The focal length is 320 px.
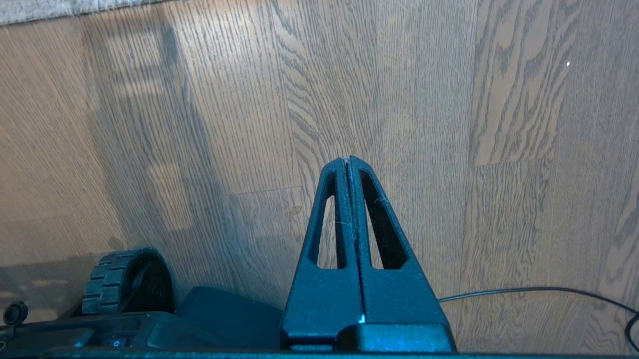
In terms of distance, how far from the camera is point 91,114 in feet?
1.489

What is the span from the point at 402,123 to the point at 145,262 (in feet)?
1.453

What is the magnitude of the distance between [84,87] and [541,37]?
1.995 ft

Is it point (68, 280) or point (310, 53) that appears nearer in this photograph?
point (310, 53)

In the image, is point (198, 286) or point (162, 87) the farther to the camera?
point (198, 286)

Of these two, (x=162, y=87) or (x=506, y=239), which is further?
(x=506, y=239)

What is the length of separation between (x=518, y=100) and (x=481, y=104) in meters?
0.050

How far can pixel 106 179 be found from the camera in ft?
1.629

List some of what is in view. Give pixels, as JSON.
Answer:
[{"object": "thin black cable", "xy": [538, 289]}]

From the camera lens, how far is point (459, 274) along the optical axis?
21.84 inches

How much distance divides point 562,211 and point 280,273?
47.3 cm

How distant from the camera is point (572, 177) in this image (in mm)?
485

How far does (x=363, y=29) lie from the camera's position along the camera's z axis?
1.319ft

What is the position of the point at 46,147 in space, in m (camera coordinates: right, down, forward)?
(-0.405, -0.054, 0.474)

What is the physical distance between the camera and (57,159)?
1.584 ft

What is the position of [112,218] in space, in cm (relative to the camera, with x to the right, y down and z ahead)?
(-33.9, 5.6, 52.5)

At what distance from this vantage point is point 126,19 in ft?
1.317

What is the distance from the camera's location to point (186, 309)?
478 mm
